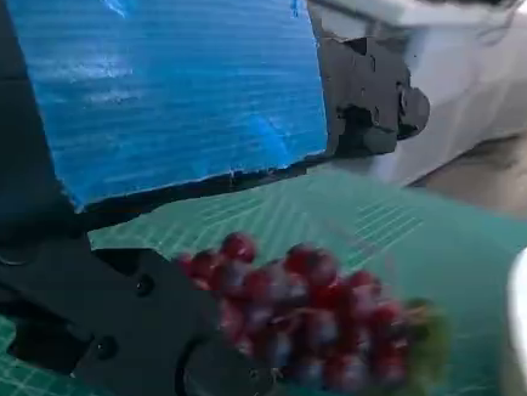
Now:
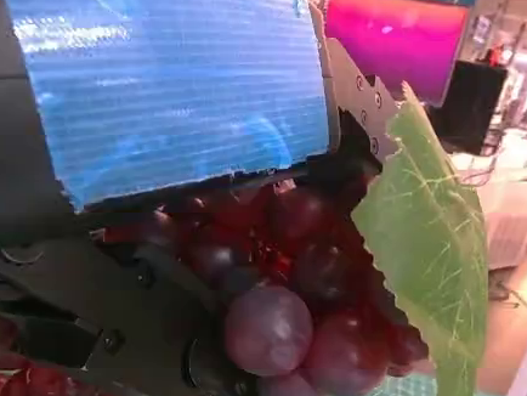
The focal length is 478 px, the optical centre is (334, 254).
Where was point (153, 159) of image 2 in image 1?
on the gripper
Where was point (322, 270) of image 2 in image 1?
moved
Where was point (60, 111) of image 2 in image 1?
on the gripper
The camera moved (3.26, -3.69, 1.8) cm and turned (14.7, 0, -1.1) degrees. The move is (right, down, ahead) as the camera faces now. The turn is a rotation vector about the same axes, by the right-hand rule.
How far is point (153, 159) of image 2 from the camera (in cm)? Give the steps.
Same point in image 1: it moves with the camera, so can't triangulate
Depth by eye ≈ 6.3 cm
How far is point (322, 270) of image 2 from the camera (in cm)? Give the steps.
Same point in image 1: it moved, so can't triangulate
Depth by eye ≈ 11.3 cm
